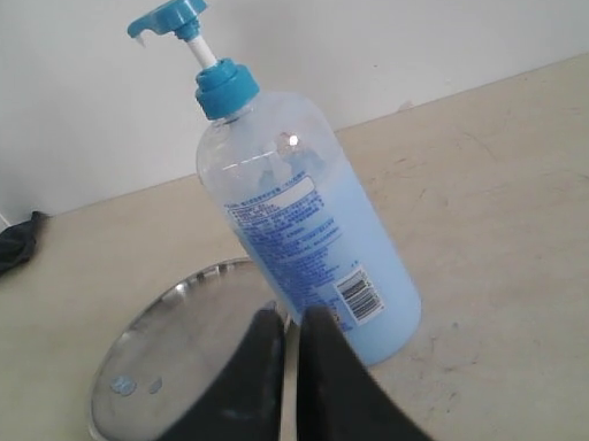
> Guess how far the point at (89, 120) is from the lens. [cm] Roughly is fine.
89cm
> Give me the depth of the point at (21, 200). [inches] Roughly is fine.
43in
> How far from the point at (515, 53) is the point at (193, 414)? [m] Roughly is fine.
0.62m
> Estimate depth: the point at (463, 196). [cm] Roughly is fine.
49cm
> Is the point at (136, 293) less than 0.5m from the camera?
nope
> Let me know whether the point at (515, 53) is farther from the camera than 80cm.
nope
